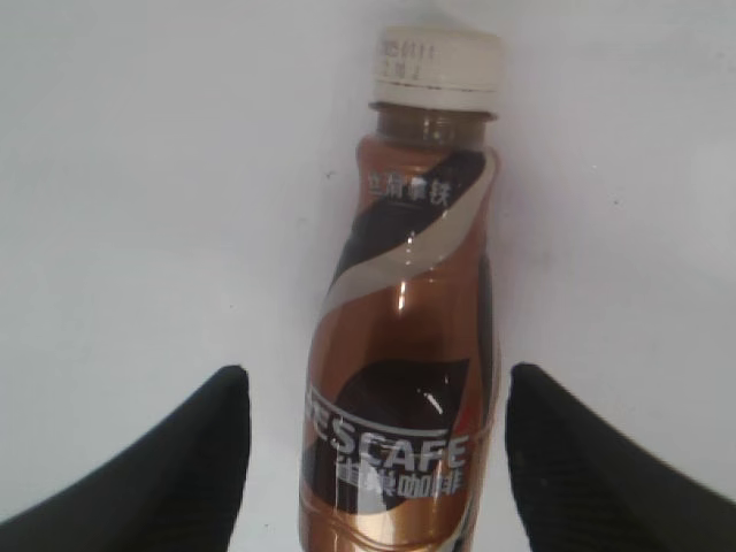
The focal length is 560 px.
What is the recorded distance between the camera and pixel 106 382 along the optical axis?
0.225 meters

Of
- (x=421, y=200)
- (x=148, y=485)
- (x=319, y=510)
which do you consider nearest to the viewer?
(x=148, y=485)

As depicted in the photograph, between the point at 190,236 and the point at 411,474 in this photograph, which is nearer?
the point at 411,474

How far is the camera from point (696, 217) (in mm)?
173

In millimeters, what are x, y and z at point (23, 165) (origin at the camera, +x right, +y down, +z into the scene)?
(-118, -31, 196)

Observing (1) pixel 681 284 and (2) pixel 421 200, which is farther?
(1) pixel 681 284

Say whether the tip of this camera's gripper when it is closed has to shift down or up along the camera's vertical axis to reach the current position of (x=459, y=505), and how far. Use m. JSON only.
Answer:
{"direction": "down", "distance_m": 0.038}

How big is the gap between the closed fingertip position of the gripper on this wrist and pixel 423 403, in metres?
0.028

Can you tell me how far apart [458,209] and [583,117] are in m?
0.058

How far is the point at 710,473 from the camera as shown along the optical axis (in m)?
0.205

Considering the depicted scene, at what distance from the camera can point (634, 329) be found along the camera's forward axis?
0.189m

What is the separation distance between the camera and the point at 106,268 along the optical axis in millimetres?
206

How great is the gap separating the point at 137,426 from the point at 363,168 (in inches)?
6.13

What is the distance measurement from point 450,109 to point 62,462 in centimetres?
22.3

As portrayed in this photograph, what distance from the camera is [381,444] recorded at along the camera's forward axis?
14.9cm

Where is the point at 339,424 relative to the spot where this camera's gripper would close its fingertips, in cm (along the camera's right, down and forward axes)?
(-1.0, 1.4, 3.2)

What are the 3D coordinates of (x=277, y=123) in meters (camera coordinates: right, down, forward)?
(-0.029, -0.042, 0.179)

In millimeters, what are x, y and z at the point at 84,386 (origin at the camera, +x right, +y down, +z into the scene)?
(-113, 52, 227)

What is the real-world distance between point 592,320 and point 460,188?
0.083 m

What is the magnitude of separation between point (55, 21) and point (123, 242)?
0.073 m

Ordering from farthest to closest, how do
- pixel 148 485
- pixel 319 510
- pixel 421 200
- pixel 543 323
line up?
pixel 543 323 → pixel 319 510 → pixel 421 200 → pixel 148 485

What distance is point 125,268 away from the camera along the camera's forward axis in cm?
20.5

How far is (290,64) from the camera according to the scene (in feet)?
0.566

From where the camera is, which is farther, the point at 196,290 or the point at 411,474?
the point at 196,290

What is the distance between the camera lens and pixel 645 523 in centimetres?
6.6

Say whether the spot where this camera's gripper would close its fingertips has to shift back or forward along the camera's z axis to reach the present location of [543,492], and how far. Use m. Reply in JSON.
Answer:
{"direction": "back", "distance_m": 0.022}

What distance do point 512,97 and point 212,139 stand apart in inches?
3.74
